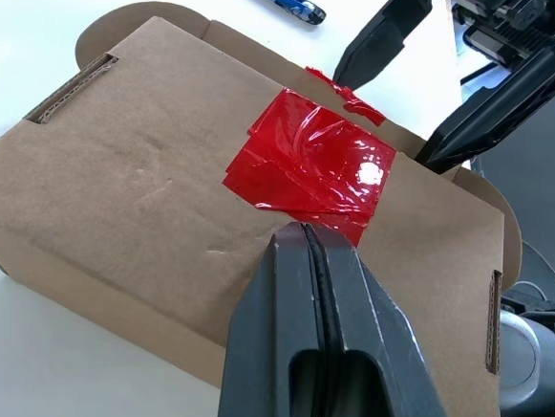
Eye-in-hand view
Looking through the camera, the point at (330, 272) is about 71 mm away.
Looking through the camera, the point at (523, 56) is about 147 mm away.
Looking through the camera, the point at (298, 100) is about 144 mm away.
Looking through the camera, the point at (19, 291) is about 130 mm away.
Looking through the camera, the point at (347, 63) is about 188 mm away.
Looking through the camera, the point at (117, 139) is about 107 mm away.
